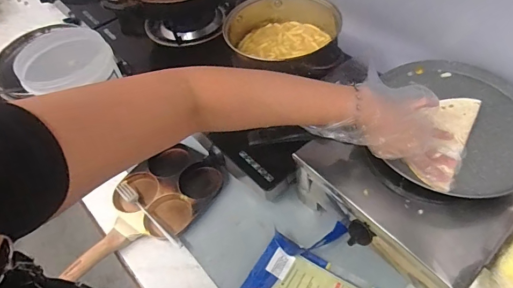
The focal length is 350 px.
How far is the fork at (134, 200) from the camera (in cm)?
68.3
